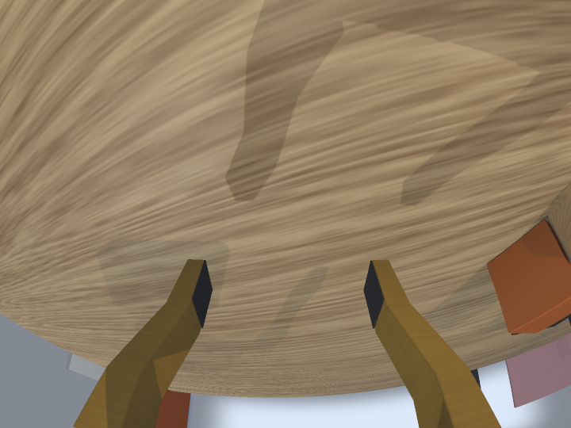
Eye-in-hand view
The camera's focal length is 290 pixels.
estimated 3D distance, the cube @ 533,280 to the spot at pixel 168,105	22 cm.
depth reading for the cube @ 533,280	14 cm.
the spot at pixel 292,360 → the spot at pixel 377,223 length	30 cm.
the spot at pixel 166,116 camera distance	10 cm.
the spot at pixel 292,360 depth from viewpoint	37 cm.
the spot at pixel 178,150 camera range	12 cm.
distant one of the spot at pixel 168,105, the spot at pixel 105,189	The spot at pixel 105,189.
